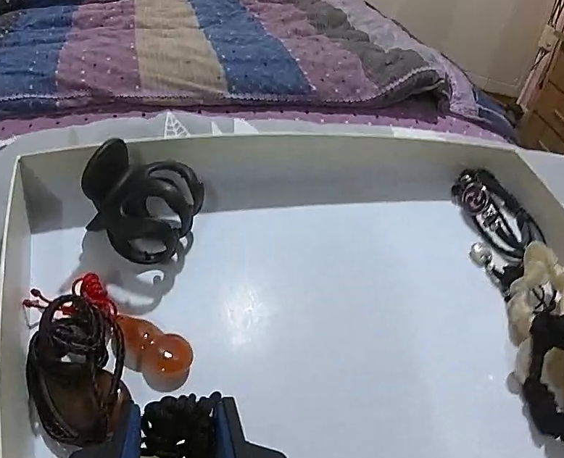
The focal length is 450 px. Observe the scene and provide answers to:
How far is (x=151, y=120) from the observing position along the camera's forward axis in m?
0.27

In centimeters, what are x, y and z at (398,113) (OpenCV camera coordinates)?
(26.4, -25.7, 95.0)

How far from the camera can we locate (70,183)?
19.7cm

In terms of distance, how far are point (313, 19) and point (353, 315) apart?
3.853 feet

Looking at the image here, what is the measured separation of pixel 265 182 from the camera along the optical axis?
0.24m

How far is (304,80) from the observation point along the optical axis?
87.8 cm

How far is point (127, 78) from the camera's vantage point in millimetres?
782

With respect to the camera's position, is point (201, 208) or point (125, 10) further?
point (125, 10)

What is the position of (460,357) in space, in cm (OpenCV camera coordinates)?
(8.9, 5.7, 19.9)

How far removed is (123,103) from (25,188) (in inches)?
25.22

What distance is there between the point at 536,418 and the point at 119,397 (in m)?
0.19

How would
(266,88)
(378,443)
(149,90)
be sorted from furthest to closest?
(266,88) > (149,90) > (378,443)

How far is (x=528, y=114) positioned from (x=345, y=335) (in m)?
2.53

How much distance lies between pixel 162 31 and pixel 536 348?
3.279ft

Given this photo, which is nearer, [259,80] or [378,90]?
[259,80]

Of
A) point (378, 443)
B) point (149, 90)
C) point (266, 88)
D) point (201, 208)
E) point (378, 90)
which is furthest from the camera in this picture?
point (378, 90)

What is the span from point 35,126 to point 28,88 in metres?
0.09

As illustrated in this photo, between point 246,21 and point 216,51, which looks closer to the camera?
point 216,51

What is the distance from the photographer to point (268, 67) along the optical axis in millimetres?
876

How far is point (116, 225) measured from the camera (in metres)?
0.18

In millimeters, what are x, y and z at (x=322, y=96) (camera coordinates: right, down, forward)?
(90, -266, 873)

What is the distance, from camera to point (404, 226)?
257 mm

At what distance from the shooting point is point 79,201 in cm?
20.2
